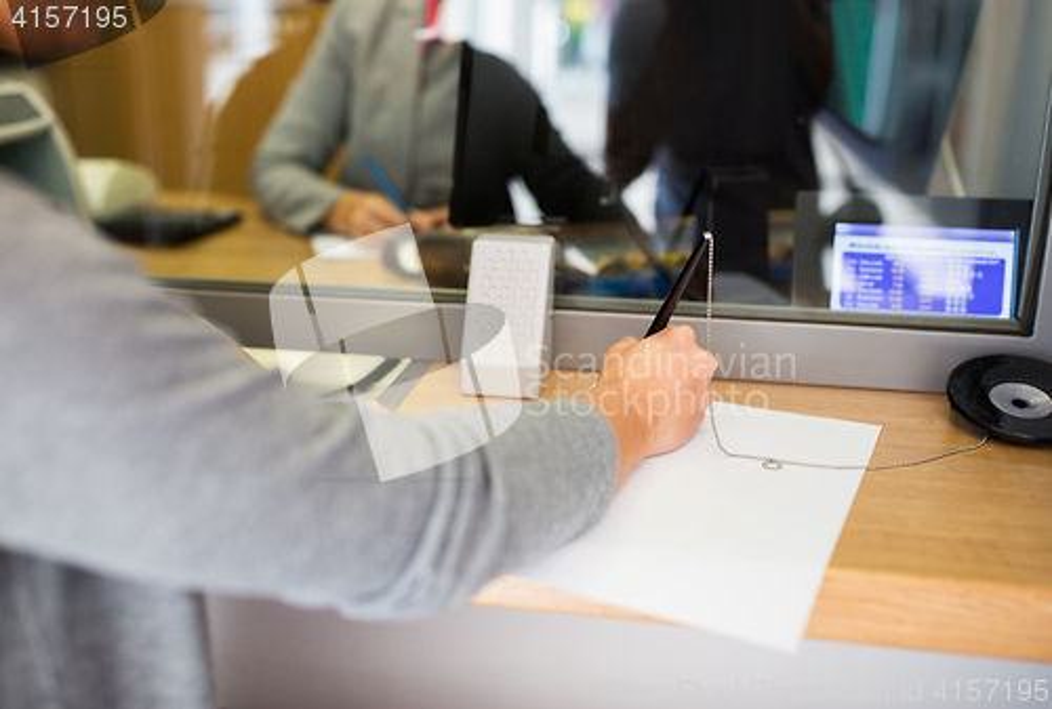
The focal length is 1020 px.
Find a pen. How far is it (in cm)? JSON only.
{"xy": [680, 287], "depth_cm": 74.7}
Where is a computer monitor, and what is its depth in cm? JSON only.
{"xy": [924, 270], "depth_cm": 85.5}
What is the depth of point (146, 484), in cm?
47.2
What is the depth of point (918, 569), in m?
0.61
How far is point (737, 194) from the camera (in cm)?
93.7
